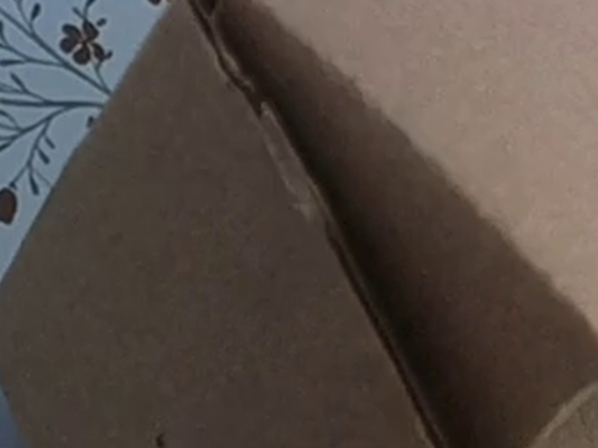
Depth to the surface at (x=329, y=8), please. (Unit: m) 0.071
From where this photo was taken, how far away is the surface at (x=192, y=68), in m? 0.073
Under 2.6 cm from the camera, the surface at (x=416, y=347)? no
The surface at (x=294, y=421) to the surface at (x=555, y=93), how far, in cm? 4.1
